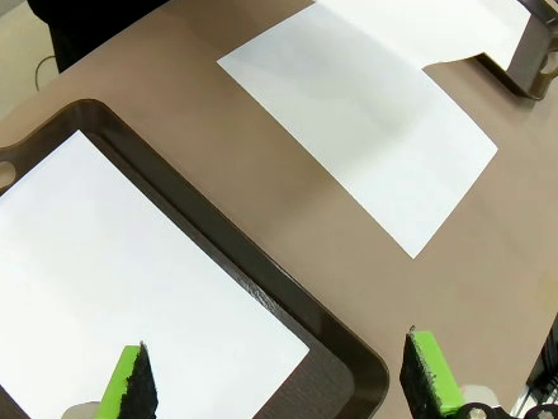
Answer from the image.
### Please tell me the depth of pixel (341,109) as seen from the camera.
495 mm or so.

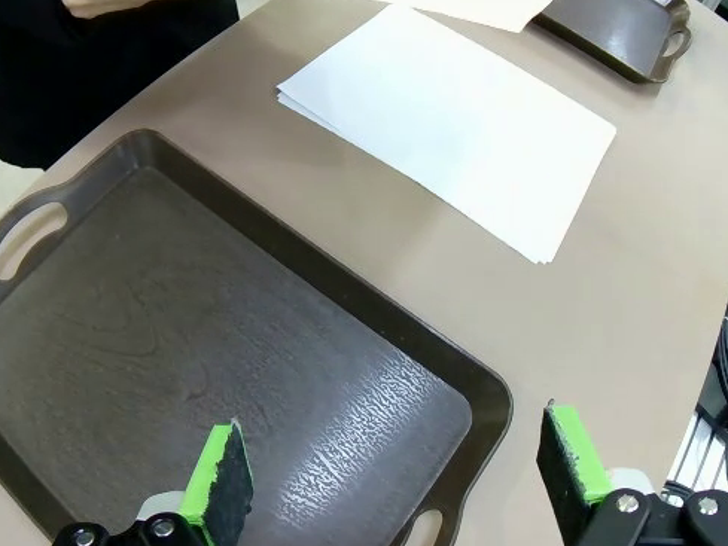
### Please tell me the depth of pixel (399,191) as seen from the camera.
463 mm or so.

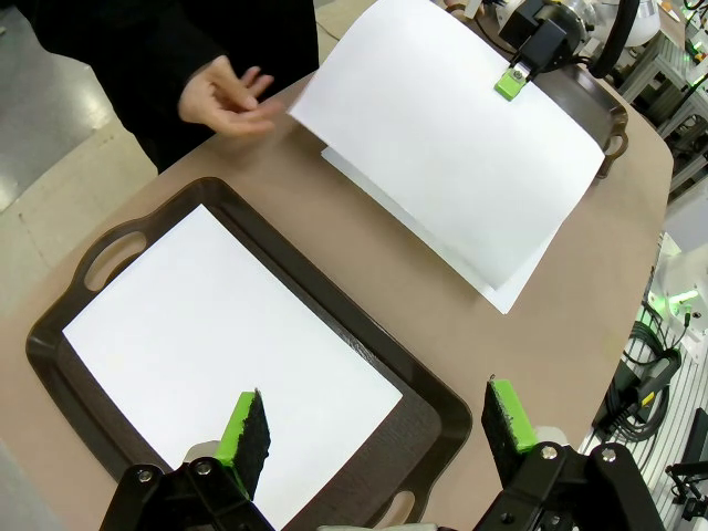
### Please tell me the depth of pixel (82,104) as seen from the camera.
1437 mm or so.

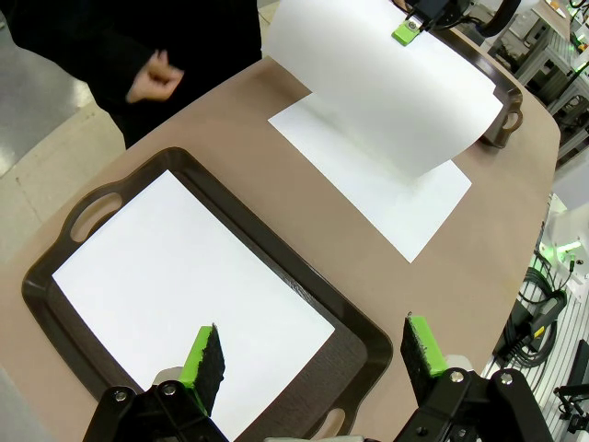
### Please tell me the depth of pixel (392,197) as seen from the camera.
477 mm or so.

